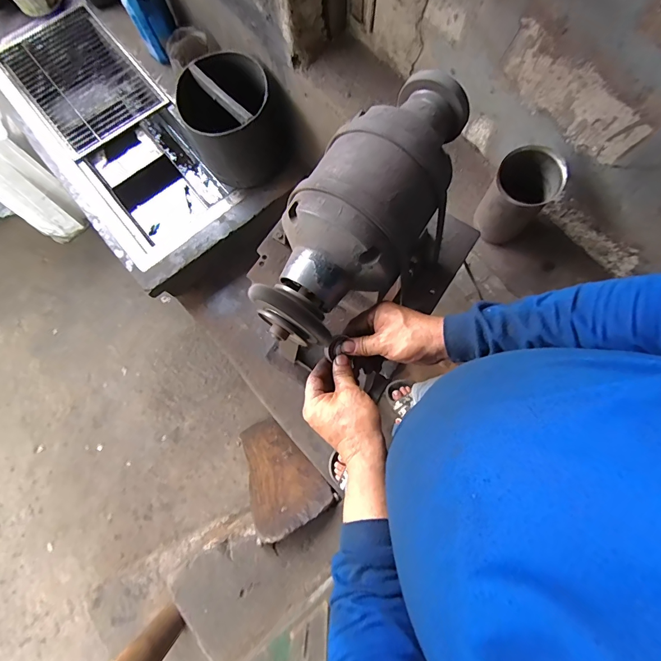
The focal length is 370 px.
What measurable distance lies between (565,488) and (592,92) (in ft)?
2.471

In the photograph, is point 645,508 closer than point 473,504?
Yes

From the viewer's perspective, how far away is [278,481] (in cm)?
143.3

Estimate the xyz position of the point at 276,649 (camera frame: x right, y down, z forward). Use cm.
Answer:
(-16.1, 94.6, 111.0)

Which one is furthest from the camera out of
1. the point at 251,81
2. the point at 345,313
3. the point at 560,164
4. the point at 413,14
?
the point at 251,81

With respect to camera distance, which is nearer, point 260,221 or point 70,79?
point 260,221

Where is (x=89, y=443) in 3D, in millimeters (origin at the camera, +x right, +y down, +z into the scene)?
(-1330, 621, 2065)

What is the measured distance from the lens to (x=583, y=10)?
0.587 meters

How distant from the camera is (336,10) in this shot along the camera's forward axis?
962 mm

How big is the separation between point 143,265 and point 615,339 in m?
1.371

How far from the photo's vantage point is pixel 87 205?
4.460ft

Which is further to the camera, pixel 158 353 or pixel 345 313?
pixel 158 353

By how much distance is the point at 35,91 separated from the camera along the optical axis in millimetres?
1529

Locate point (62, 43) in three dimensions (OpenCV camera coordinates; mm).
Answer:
(-1113, -1192, 1555)

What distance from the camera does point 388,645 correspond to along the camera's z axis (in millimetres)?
286

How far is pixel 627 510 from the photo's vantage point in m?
0.184

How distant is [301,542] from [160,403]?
4.057 feet

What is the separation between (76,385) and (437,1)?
7.465 feet

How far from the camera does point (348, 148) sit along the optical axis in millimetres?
440

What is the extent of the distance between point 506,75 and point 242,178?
33.84 inches

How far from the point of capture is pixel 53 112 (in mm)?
1538

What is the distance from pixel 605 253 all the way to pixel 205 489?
1995 mm

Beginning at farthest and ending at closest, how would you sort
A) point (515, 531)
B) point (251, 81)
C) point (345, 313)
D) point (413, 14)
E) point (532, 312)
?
point (251, 81) → point (413, 14) → point (345, 313) → point (532, 312) → point (515, 531)
